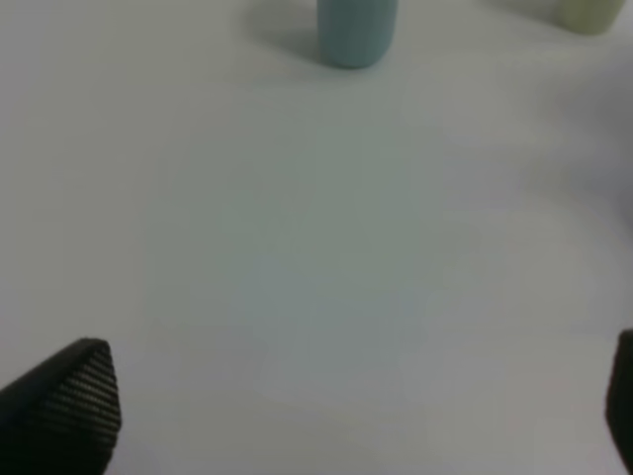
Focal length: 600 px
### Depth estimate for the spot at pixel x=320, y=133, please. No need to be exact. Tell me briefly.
Roughly 44 centimeters.

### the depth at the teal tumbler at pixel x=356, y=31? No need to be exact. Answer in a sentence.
The camera is 44 centimeters from the teal tumbler at pixel x=356, y=31.

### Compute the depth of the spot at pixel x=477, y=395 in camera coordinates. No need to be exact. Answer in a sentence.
The camera is 31 centimeters from the spot at pixel x=477, y=395.

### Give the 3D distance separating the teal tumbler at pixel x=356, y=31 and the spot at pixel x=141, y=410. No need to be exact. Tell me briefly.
roughly 30 centimeters

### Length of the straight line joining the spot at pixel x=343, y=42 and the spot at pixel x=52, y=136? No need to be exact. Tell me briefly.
About 22 centimeters apart.

